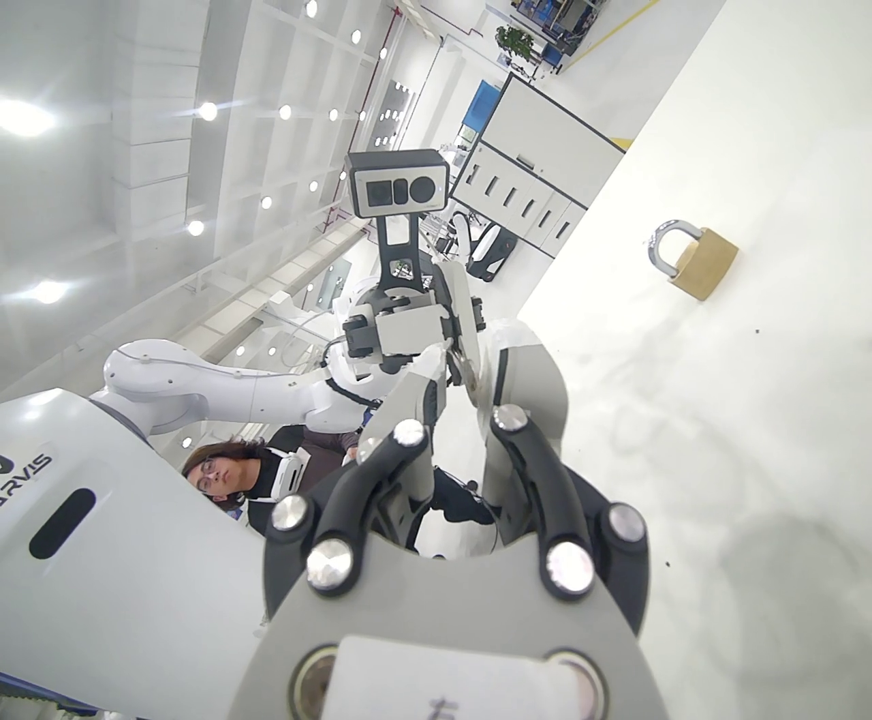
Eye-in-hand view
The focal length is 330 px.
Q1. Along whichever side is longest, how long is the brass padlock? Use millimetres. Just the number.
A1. 61

